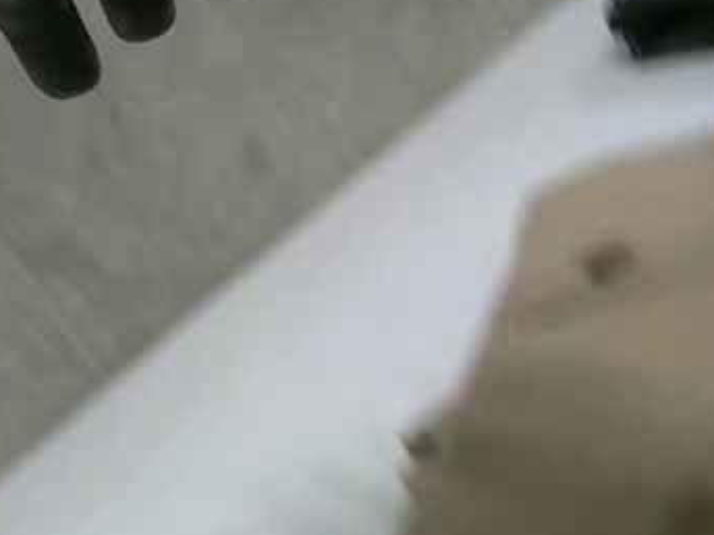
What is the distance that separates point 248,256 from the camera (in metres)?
0.709

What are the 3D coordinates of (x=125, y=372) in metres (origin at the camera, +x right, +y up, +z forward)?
(-0.184, -0.084, 0.654)

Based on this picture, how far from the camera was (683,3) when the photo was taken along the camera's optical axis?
519mm

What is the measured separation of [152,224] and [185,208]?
0.031m

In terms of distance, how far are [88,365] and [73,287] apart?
0.063 m

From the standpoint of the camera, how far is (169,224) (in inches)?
26.45

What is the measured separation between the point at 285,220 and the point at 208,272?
8.4 centimetres

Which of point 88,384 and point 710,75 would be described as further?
point 88,384

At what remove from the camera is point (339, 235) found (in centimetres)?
64.1

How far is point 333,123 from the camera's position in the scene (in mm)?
747

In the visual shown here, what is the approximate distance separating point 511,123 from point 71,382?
399mm

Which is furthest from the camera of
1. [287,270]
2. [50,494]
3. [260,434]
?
[287,270]

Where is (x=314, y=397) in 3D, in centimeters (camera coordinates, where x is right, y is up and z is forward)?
(-2.3, -7.0, 44.0)

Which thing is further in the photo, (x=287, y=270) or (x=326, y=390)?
(x=287, y=270)

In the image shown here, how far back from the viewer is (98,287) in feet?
2.113

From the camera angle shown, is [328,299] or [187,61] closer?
[328,299]

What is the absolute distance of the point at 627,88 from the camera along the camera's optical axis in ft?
1.851

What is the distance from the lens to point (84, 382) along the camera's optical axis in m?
0.642

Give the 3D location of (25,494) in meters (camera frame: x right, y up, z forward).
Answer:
(-0.225, -0.155, 0.555)

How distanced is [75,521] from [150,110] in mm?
329

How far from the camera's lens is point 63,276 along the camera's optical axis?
0.629m

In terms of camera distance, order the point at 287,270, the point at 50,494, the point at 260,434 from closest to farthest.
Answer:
the point at 260,434 < the point at 50,494 < the point at 287,270

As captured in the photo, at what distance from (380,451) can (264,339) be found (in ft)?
0.661
